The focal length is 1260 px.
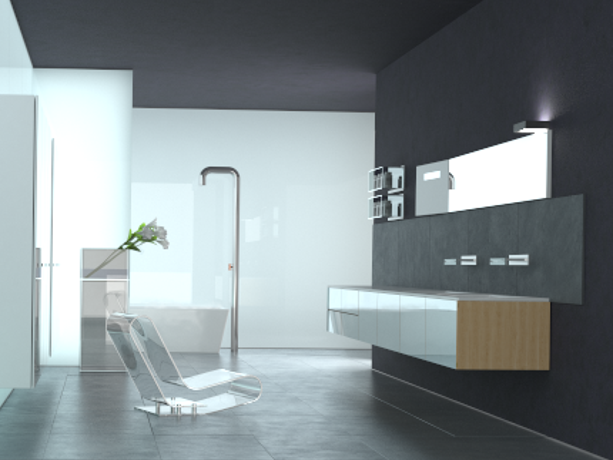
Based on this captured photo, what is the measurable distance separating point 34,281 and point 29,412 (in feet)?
6.29

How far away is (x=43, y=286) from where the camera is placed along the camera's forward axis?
10676 millimetres

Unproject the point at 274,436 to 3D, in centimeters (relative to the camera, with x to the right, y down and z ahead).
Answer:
(-25, 158, 966)

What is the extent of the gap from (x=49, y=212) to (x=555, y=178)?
4629 millimetres

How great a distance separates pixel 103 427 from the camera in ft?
32.4

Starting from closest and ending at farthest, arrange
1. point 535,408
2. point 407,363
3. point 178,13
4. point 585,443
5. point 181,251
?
point 585,443 → point 535,408 → point 178,13 → point 407,363 → point 181,251

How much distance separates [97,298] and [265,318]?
5351 millimetres

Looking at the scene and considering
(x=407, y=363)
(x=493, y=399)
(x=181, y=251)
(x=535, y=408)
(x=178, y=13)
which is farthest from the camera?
(x=181, y=251)

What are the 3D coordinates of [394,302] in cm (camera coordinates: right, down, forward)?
(81, 68, 1198)

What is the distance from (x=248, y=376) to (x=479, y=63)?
143 inches

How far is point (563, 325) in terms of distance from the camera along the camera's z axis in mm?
9777

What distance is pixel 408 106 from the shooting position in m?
14.7

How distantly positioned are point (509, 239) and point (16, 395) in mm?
4953

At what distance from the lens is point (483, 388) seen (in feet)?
38.3

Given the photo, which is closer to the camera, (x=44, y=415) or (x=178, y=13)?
(x=44, y=415)

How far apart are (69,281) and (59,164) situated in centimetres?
202

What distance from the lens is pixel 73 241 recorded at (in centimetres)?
1579

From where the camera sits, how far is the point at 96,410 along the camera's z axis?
11.0m

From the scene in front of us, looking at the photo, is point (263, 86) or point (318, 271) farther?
point (318, 271)

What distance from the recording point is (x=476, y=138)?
476 inches

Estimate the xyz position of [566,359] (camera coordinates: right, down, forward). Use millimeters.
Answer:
(1935, 977, 9699)

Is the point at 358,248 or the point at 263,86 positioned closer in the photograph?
the point at 263,86

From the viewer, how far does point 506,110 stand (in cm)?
1124
